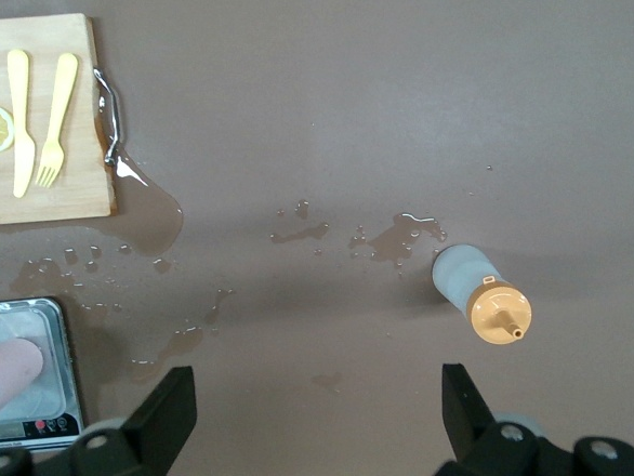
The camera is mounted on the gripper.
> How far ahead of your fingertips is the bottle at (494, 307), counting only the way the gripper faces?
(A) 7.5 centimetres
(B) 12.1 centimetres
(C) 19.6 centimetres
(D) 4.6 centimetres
(C) 19.6 centimetres
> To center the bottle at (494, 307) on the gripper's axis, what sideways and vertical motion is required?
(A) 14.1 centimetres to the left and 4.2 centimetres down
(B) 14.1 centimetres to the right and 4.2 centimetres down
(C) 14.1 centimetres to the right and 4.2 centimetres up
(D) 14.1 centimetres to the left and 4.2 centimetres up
(B) 14.1 centimetres to the right and 4.2 centimetres down
